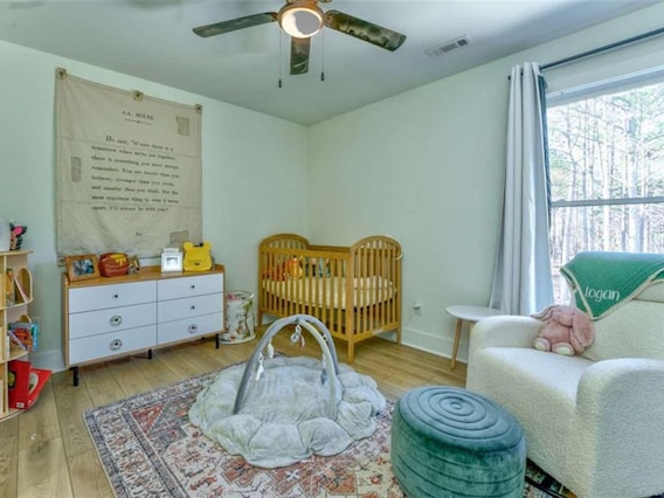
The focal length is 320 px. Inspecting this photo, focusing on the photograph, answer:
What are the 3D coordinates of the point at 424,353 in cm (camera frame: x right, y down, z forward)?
(79, 90, 284)

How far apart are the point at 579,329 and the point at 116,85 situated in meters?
3.55

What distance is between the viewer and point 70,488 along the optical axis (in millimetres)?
1255

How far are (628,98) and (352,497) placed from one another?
8.62 ft

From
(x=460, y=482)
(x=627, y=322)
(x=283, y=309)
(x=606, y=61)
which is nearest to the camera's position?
(x=460, y=482)

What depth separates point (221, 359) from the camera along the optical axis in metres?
2.58

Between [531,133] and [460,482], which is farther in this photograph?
[531,133]

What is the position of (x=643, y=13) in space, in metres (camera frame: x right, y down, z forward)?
(1.74, -1.32, 1.91)

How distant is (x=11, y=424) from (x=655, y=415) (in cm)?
290

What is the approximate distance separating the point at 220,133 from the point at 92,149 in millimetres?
1125

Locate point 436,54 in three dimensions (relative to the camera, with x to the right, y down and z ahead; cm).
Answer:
(74, -139, 236)

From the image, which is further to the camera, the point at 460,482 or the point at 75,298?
the point at 75,298

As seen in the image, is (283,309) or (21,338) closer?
(21,338)

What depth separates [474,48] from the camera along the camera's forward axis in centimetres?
230

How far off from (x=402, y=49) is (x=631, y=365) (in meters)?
2.17

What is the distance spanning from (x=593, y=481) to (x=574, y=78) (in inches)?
86.8

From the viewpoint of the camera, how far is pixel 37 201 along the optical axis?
2.23 metres

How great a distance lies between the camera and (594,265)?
1.80m

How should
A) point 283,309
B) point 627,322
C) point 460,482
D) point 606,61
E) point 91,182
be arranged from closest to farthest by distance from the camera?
point 460,482 → point 627,322 → point 606,61 → point 91,182 → point 283,309

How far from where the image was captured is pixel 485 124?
255cm

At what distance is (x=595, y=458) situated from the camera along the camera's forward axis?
1.17 metres

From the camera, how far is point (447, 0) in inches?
70.6

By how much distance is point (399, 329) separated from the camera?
3.06 metres
